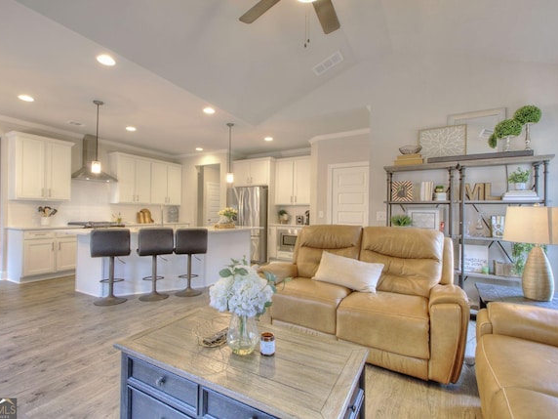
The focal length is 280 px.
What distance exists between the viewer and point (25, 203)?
4638 millimetres

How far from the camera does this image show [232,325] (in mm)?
1370

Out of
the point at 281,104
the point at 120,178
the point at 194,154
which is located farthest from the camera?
the point at 194,154

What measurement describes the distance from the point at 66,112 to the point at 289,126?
135 inches

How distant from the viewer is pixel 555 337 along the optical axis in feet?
5.33

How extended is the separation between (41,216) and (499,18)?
690 centimetres

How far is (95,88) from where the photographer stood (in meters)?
3.25

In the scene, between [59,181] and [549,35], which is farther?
[59,181]

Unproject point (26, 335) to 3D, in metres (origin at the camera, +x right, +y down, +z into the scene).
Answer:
(-2.38, 1.19, 2.55)

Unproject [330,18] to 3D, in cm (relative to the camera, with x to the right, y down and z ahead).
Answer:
(39, -147, 219)

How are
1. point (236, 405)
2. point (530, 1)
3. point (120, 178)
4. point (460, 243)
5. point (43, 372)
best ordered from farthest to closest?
point (120, 178)
point (460, 243)
point (530, 1)
point (43, 372)
point (236, 405)

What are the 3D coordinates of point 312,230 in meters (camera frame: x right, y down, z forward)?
(0.38, 0.25, 3.25)

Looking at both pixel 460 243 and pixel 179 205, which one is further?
pixel 179 205

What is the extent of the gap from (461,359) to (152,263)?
3.59 meters

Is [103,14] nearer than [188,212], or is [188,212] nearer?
[103,14]

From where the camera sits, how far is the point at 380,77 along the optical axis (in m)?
3.90

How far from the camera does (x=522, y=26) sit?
279 cm

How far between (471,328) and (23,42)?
5.07 m

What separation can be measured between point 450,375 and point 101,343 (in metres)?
2.79

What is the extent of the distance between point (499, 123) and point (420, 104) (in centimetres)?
92

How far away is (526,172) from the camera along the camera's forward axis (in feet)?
10.2

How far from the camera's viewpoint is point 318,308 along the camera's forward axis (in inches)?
92.0

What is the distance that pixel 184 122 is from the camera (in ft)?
14.8
